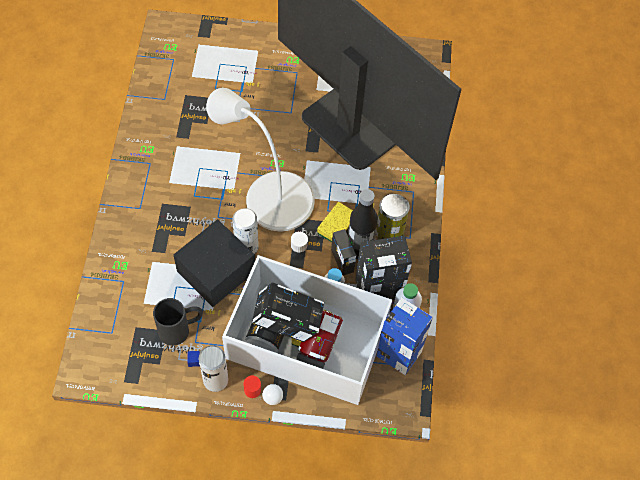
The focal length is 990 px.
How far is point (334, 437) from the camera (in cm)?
279.2
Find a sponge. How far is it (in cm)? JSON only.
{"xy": [335, 221], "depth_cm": 225.8}
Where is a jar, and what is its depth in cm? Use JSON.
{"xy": [321, 341], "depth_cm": 203.9}
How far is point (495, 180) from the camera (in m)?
3.218
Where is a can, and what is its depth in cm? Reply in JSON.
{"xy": [213, 368], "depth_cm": 196.7}
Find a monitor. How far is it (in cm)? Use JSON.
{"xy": [369, 84], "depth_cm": 222.2}
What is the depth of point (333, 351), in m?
2.131
